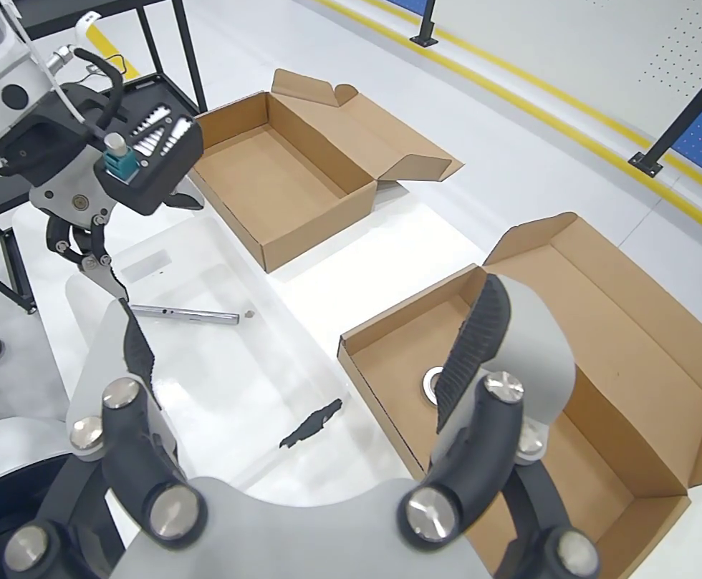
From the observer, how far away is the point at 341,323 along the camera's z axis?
18.48 inches

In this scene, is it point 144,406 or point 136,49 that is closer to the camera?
point 144,406

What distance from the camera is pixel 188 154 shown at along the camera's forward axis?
8.23 inches

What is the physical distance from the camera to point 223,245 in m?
0.507

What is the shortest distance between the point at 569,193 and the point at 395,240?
135.4 centimetres

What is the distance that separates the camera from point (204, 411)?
1.292 feet

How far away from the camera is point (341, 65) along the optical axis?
6.188 ft

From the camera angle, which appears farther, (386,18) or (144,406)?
(386,18)

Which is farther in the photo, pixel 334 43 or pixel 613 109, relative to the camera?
pixel 334 43

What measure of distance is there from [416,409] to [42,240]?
0.597 m

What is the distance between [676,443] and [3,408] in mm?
1548

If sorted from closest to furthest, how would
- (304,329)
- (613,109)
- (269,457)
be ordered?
(269,457) → (304,329) → (613,109)

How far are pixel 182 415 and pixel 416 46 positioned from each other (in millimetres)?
2345

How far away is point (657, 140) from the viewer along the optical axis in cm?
150.0

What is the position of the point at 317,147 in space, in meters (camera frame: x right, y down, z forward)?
(-0.063, -0.246, 0.589)

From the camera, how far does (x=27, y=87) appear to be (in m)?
0.182

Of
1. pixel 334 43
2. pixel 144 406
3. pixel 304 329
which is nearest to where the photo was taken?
pixel 144 406

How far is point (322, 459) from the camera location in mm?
387

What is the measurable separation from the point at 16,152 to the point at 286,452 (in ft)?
1.197

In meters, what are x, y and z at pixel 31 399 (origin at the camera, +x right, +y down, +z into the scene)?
(-0.990, 0.353, 0.969)

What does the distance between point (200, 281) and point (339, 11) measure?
2604 mm

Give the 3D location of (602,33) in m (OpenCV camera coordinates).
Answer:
(1.159, -1.157, 1.491)

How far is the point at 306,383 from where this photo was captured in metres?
0.424
